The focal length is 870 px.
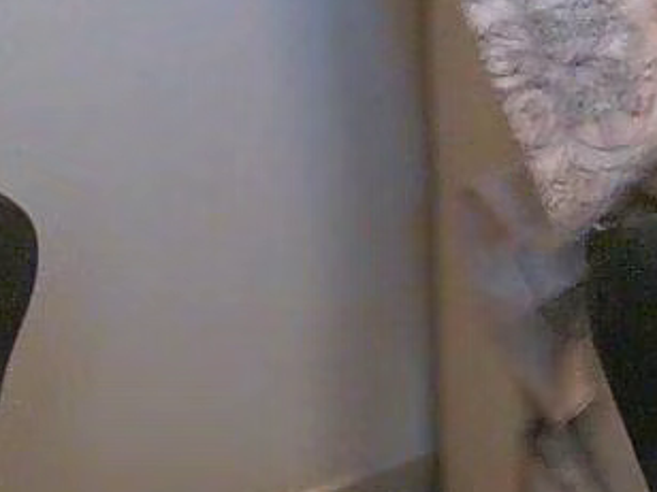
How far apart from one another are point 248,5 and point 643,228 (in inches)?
21.84

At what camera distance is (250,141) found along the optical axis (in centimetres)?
67.6

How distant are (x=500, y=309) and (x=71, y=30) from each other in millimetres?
380

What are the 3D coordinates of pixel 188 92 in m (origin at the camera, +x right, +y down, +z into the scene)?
(-0.104, -0.114, 0.633)

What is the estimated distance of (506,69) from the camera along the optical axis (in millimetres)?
514

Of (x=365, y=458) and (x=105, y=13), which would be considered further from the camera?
(x=365, y=458)

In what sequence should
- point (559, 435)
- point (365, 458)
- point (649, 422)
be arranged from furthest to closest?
point (365, 458)
point (559, 435)
point (649, 422)

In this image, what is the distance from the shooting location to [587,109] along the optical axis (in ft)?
1.725

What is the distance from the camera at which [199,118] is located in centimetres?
64.7

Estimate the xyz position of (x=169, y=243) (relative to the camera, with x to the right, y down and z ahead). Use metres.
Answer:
(-0.129, -0.002, 0.698)

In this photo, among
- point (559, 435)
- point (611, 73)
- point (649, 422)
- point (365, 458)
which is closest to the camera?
point (649, 422)

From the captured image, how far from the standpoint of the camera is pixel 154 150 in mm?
647

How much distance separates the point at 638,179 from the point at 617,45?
0.086 meters

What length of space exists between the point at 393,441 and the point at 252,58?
45.1 centimetres

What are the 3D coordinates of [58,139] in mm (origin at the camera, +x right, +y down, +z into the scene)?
(-196, -77, 612)

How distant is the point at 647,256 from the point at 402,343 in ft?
2.526

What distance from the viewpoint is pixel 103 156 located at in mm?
633

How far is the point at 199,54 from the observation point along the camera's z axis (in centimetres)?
61.9

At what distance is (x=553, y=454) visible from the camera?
2.539 feet

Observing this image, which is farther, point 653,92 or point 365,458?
point 365,458

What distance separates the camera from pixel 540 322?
66.3 cm

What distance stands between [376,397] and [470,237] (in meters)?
0.260
